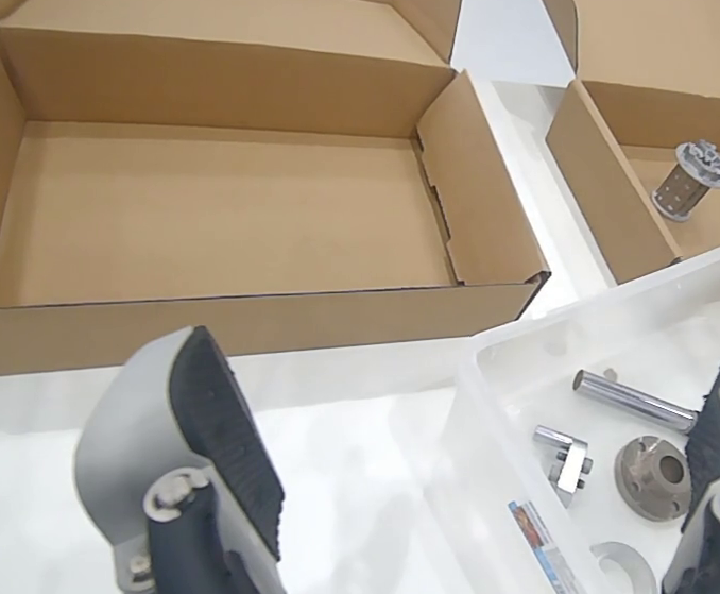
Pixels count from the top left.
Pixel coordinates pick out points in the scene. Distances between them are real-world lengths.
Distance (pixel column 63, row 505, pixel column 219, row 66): 12.0 in
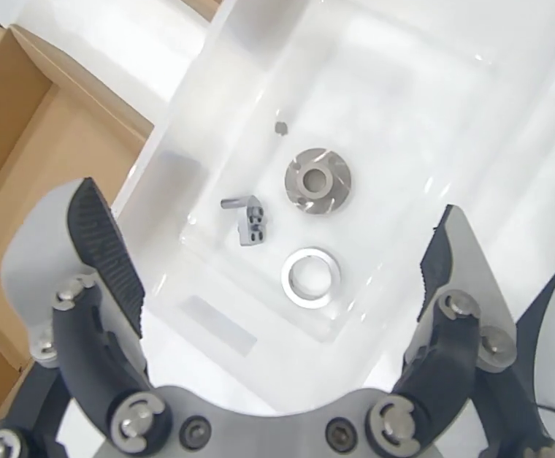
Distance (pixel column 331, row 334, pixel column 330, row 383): 1.6 in
